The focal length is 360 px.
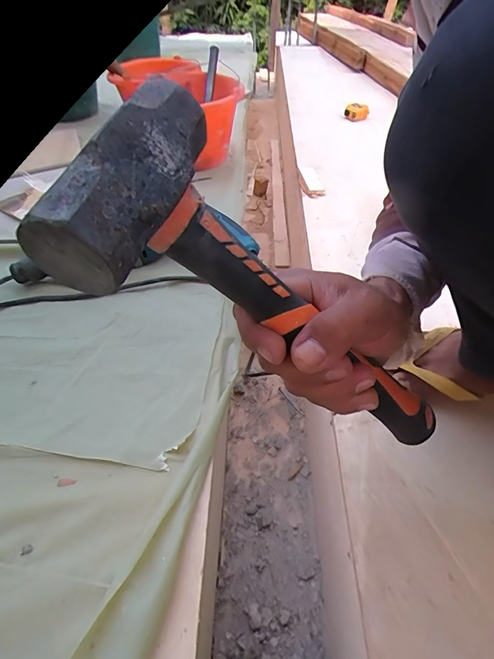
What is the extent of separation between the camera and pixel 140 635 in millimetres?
289

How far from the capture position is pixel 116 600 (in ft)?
0.97

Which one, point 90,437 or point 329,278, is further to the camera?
point 90,437

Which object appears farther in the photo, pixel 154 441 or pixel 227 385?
pixel 227 385

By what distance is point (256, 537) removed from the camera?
57.5 cm

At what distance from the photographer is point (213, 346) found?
0.51 meters

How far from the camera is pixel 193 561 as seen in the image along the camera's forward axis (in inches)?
13.14

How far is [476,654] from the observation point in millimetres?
289

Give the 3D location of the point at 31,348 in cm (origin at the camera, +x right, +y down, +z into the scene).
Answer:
(-31.5, 2.8, 53.0)

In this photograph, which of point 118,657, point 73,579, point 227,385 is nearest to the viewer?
point 118,657

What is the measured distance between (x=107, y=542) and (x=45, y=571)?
5.7 centimetres

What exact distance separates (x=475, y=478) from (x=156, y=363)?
39.9 cm

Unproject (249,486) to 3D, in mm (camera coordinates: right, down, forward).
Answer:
(4, 274, 634)

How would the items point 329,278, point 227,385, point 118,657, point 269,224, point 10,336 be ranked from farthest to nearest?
point 269,224
point 10,336
point 227,385
point 118,657
point 329,278

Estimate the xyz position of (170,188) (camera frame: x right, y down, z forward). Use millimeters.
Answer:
(-31, -57, 147)

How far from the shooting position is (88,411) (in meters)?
0.45

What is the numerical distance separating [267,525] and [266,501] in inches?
1.48

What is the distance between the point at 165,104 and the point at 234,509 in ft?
1.96

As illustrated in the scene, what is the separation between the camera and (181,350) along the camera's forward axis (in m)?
0.51

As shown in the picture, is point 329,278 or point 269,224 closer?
point 329,278

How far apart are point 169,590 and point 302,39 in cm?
276.6

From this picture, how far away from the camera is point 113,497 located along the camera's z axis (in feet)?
1.23

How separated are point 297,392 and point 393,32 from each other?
2.62 m
